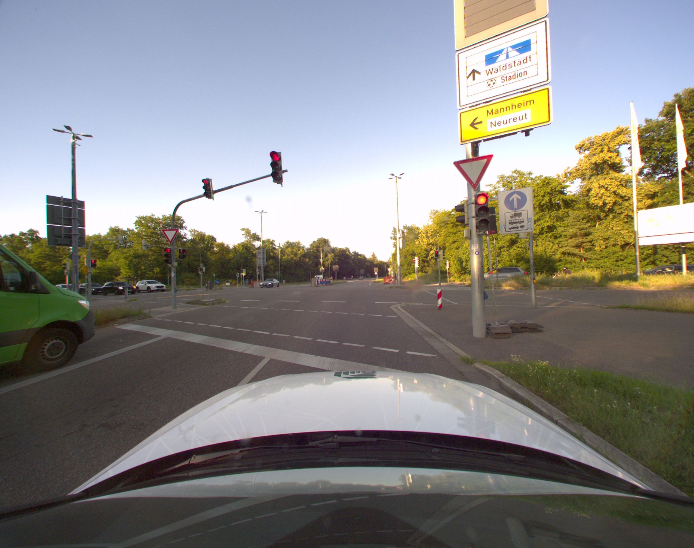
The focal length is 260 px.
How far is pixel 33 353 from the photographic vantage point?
13.4 feet

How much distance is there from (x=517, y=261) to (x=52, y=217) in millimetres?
51652

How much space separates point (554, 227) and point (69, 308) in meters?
54.1

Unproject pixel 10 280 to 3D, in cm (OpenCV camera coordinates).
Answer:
(-556, 13, 422)

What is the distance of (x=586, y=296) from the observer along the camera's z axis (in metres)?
12.5

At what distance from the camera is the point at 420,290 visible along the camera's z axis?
1936 cm

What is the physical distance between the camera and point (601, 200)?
32163 mm

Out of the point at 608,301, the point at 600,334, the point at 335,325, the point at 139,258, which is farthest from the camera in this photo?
the point at 139,258

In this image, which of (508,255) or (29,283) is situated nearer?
(29,283)

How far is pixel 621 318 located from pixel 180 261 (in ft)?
259

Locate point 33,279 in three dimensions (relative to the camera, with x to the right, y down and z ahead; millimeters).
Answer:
(-5025, 112, 4104)

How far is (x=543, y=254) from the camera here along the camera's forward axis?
35.2 metres

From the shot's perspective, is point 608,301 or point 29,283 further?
point 608,301

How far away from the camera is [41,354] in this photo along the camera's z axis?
4.32m

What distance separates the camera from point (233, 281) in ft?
214

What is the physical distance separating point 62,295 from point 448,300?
13.0 metres

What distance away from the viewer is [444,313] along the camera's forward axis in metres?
9.24

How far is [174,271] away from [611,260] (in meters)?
82.2

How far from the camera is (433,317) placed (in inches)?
333

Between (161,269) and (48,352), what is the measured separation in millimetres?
73244

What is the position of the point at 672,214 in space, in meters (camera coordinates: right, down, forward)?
(18.36, -3.27, 14.87)

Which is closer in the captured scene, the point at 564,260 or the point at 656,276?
the point at 656,276

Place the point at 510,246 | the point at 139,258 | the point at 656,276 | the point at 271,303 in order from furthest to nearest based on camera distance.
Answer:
the point at 139,258 > the point at 510,246 > the point at 656,276 > the point at 271,303
